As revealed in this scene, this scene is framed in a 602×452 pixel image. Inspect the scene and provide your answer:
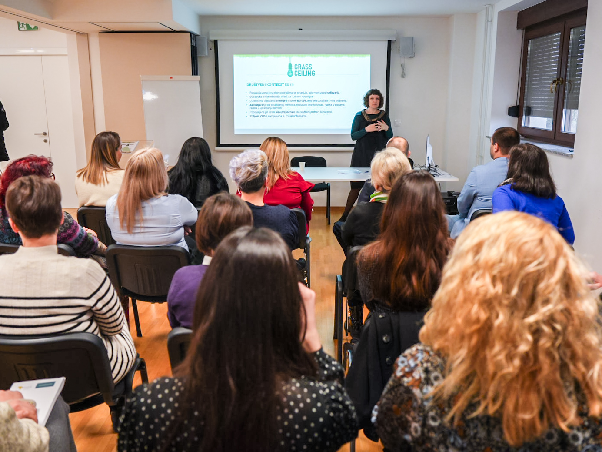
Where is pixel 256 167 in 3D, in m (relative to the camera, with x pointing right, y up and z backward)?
(-0.24, 0.32, -2.86)

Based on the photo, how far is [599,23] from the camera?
3.73 m

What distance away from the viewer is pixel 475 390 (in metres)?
0.92

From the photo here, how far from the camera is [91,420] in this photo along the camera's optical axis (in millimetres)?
2415

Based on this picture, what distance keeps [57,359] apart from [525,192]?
2413 mm

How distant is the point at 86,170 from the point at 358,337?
85.8 inches

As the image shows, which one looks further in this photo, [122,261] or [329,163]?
[329,163]

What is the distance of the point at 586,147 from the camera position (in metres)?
3.92

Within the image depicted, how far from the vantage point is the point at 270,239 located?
1.03 m

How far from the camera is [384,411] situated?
3.42ft

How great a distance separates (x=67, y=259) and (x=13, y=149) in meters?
6.59

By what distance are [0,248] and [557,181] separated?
166 inches

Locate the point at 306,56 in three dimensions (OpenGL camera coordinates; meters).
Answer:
(0.07, 2.20, -6.77)

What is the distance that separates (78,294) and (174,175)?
2078mm

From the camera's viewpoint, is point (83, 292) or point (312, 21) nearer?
point (83, 292)

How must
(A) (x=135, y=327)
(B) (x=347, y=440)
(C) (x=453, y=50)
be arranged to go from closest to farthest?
(B) (x=347, y=440) → (A) (x=135, y=327) → (C) (x=453, y=50)

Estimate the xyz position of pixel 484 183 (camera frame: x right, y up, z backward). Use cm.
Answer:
(124, 29, -355)

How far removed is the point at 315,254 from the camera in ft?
16.8

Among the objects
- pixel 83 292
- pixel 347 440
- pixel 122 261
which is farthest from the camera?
pixel 122 261

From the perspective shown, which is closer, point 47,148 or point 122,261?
point 122,261

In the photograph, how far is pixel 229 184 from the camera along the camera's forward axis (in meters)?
7.20

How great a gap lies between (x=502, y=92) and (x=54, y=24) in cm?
507

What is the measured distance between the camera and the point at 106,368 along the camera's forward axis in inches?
67.6
